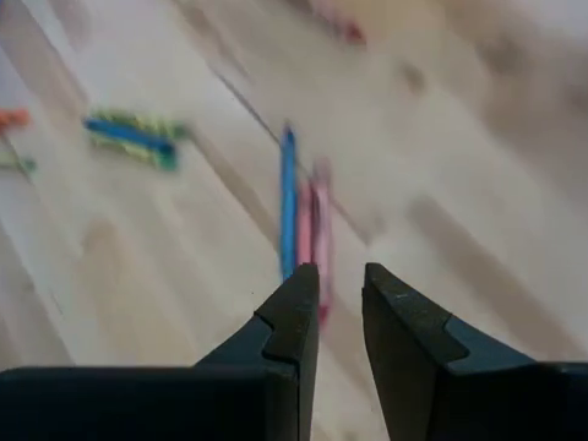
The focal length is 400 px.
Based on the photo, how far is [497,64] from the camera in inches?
8.05

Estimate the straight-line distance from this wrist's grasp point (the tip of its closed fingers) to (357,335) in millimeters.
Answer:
121

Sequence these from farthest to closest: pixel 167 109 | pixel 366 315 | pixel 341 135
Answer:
1. pixel 167 109
2. pixel 341 135
3. pixel 366 315

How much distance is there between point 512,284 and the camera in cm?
19.2

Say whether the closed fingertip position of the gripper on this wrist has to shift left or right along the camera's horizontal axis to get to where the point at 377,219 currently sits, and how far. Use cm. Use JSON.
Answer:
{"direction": "right", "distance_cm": 3.2}

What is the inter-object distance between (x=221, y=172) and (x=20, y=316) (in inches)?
8.30

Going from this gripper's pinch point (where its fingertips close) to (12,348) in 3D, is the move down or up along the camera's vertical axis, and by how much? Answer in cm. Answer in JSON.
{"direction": "down", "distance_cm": 8.4}

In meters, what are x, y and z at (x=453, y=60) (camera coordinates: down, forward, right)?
(-0.088, 0.213, 0.088)

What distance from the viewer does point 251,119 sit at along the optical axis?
0.852 feet

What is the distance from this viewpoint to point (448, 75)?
21.4 centimetres

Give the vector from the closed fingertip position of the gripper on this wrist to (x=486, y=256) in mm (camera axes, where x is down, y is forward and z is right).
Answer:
(1, 89, 83)

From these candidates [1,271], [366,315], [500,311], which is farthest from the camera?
[1,271]

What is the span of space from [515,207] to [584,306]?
2.17 inches

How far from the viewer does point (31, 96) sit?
0.349m

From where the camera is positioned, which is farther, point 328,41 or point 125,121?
point 125,121

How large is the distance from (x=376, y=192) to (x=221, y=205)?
0.334ft

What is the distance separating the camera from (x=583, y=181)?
0.184 meters

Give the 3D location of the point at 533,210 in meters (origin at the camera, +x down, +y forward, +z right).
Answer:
(-0.005, 0.191, 0.118)

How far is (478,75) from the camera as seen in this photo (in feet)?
0.681

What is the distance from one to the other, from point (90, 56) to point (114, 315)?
206 mm

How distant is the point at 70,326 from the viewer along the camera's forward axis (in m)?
0.303

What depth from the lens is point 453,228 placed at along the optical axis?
0.673 feet

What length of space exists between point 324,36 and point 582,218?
6.90 inches

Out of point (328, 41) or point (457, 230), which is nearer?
point (457, 230)

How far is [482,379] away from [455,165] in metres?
0.176

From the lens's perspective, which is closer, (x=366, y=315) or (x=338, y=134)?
(x=366, y=315)

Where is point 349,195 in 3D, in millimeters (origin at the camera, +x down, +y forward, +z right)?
(-15, 229, 32)
